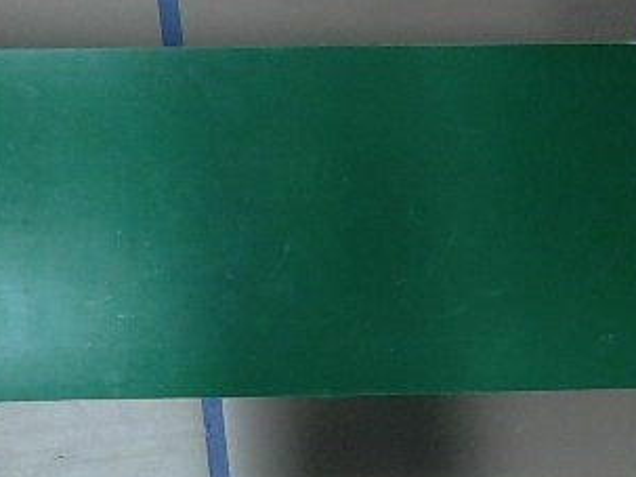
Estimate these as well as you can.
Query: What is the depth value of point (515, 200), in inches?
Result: approximately 17 inches
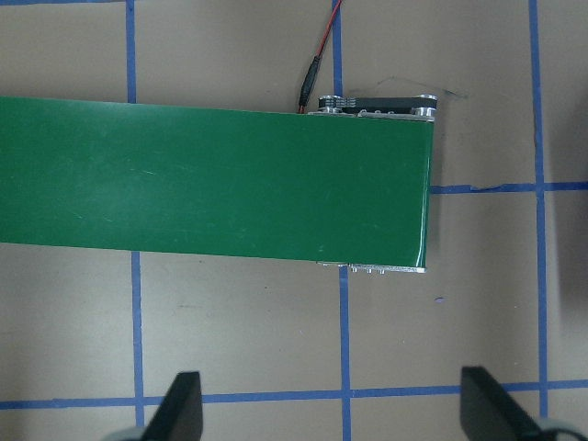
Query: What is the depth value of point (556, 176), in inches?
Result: approximately 20 inches
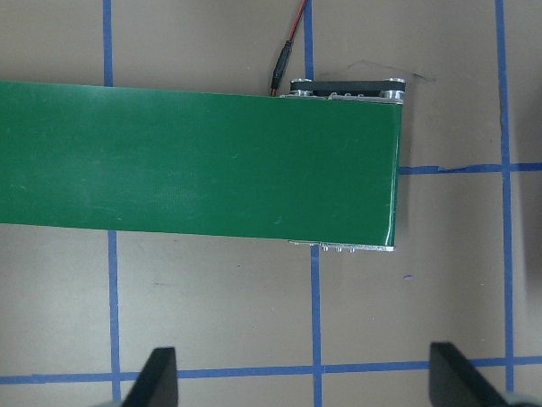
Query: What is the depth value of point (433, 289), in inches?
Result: approximately 20 inches
